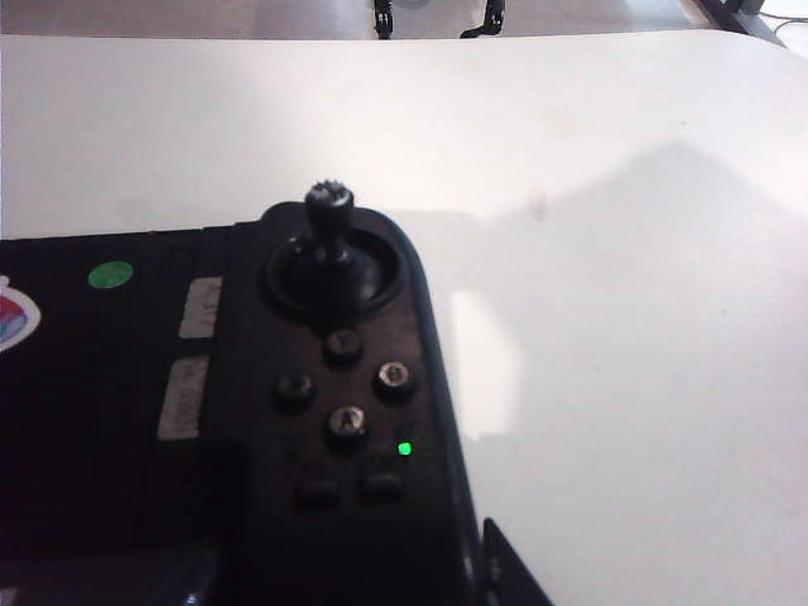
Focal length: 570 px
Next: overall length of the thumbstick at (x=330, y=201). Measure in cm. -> 1.7 centimeters
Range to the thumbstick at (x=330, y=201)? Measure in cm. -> 10.6 centimeters
